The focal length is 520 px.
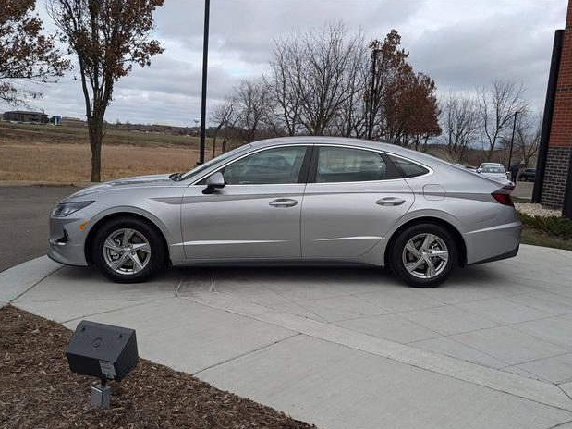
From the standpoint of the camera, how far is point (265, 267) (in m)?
6.20

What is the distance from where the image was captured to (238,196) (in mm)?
5362

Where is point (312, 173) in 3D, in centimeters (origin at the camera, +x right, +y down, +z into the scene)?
(29, -44, 551)

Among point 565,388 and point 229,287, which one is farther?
point 229,287

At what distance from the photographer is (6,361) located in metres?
3.37

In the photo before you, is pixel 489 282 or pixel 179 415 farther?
pixel 489 282

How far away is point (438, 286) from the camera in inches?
220

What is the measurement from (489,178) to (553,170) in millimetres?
8393

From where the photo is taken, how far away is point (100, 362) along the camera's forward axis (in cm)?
261

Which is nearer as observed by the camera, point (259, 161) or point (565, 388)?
point (565, 388)

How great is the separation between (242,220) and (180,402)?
2.59 meters

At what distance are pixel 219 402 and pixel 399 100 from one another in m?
28.8

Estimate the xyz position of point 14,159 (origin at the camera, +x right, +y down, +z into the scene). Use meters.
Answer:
(-22.34, -4.52, 42.30)

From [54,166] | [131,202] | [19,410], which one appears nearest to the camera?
[19,410]

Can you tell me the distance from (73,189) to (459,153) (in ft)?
193

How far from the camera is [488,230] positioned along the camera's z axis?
551 centimetres

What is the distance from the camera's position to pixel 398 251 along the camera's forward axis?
547 centimetres

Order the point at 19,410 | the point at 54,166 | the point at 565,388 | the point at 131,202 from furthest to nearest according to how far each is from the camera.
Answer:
1. the point at 54,166
2. the point at 131,202
3. the point at 565,388
4. the point at 19,410

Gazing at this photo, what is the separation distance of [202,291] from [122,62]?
15.5 metres

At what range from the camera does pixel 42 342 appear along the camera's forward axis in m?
3.73

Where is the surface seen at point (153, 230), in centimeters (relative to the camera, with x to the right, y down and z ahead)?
(-138, 17, 536)

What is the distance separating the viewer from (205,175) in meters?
5.48

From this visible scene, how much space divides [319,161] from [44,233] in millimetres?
5181
